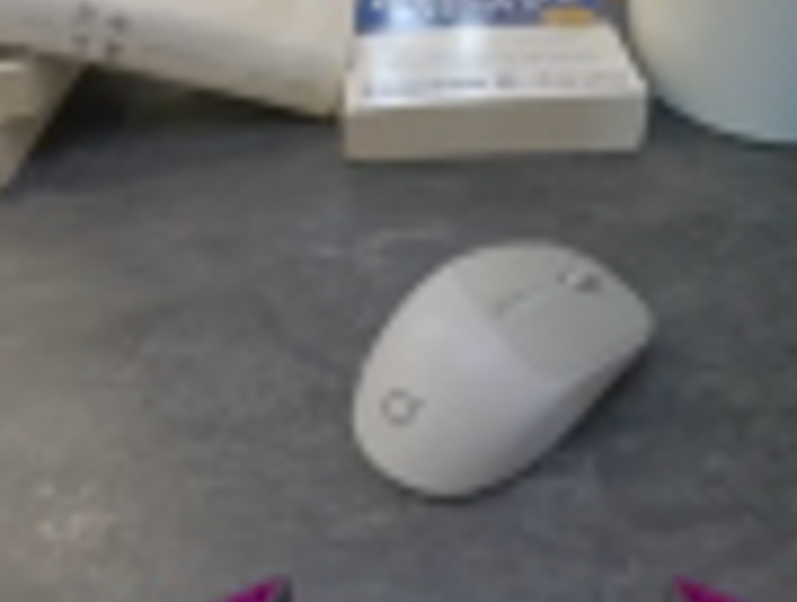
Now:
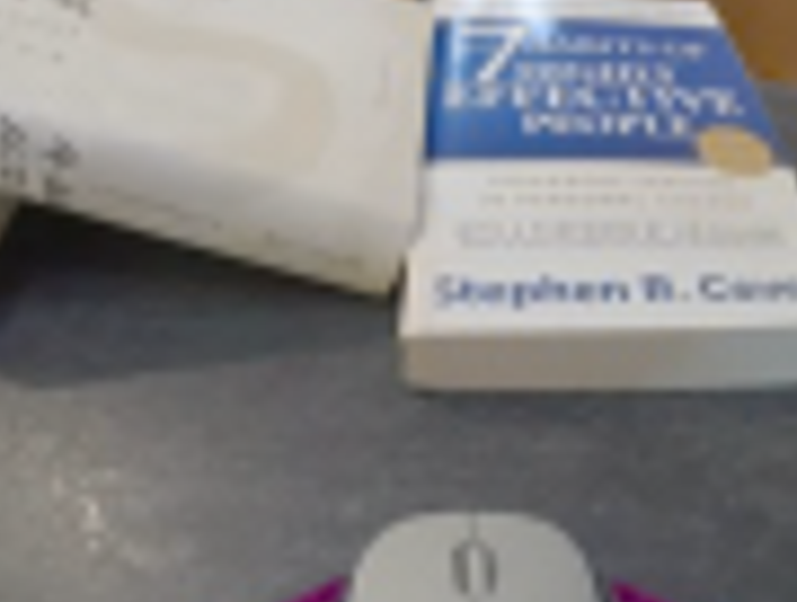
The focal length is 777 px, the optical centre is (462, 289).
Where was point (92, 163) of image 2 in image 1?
[140, 29]
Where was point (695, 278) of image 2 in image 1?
[534, 76]
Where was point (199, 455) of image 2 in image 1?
[206, 209]
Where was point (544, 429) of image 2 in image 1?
[438, 177]
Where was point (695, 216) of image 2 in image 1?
[536, 49]
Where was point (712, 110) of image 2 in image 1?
out of view
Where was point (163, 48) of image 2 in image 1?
out of view
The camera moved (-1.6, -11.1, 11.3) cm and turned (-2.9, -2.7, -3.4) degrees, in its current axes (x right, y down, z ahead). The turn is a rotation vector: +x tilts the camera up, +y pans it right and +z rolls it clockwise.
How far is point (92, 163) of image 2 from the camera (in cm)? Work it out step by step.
Same point in image 1: (140, 29)
Lens distortion: too large to triangulate
Depth ≈ 21.9 cm
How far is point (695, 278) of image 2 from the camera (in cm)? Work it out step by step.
Same point in image 1: (534, 76)
Lens distortion: small
Corrected for the turn = (534, 76) rotated by (2.9, 2.7, 3.4) degrees = (586, 38)
Parallax in y = 38 − 278 = -240 px
Pixels from centre = 38 − 289 = -251 px
Depth = (focal length × move down − pixels from centre × move ahead) ÷ parallax = (777 × (-11.1) − (-251) × 11.3) ÷ (-240) = (-8624.7 − (-2836.3)) ÷ (-240) = -5788.4 ÷ (-240) = 24.1 cm
